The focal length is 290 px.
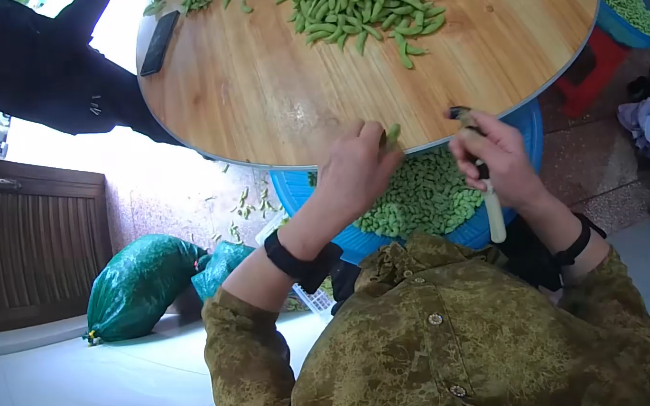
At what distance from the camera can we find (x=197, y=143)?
475 mm

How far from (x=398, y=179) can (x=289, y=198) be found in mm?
193

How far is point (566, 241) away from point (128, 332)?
1.423m

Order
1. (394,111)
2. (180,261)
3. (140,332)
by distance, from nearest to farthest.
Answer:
(394,111), (140,332), (180,261)

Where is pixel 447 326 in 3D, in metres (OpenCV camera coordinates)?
(0.100, 0.108, 0.217)

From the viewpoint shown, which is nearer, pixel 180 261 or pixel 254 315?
pixel 254 315

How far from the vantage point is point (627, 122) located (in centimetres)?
65.0

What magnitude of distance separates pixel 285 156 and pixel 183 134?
230 mm

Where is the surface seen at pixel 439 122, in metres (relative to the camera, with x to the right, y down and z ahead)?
(0.145, -0.102, 0.340)

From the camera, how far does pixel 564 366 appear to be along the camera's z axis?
0.133 m

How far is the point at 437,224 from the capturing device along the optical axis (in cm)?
44.3

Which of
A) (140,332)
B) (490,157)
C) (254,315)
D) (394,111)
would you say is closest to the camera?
(490,157)

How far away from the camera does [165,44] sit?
51.7 centimetres

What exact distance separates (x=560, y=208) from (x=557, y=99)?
105.4cm

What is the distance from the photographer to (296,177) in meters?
0.454

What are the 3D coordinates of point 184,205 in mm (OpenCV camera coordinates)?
(-797, 24, 1511)

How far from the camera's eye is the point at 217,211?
141.3 centimetres

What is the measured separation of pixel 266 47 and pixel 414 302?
431mm

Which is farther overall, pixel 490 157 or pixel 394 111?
pixel 394 111

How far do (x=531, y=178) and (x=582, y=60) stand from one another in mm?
777

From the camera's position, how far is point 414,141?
13.97 inches

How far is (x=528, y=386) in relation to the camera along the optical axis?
14.0 centimetres
